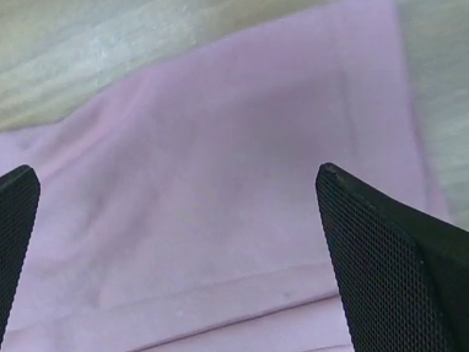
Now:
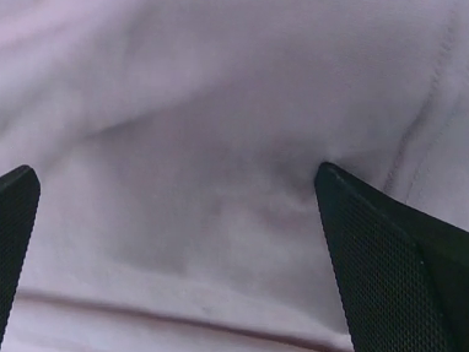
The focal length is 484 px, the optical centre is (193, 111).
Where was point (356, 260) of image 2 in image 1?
on the gripper
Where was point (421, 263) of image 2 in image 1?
on the gripper
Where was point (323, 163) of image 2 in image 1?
on the gripper
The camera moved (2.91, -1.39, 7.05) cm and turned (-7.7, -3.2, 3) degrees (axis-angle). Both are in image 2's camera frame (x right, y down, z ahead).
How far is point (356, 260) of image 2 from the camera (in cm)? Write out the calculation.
Match in image 1: it moves with the camera, so can't triangulate
Depth by eye ≈ 11.3 cm
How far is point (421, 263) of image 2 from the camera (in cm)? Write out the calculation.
Match in image 1: it moves with the camera, so can't triangulate
Depth by eye ≈ 8.0 cm
